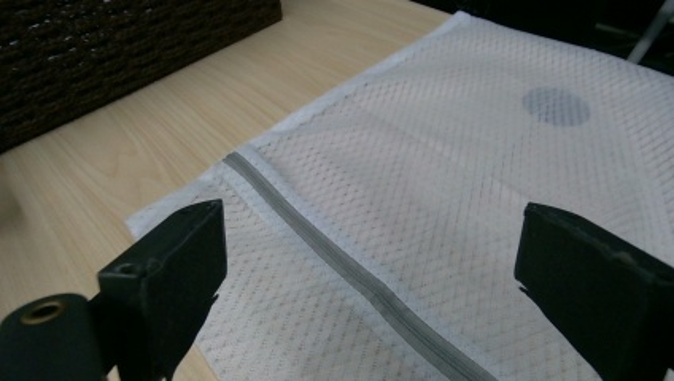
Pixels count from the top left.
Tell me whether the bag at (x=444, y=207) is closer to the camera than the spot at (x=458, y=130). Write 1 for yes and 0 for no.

1

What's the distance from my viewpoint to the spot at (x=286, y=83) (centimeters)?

31.6

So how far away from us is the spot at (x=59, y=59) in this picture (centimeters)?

26.8

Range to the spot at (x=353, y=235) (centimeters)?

20.9

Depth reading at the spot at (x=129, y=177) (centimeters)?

25.4

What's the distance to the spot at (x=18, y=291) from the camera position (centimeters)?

20.1

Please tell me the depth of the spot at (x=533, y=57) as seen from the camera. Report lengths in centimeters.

32.0

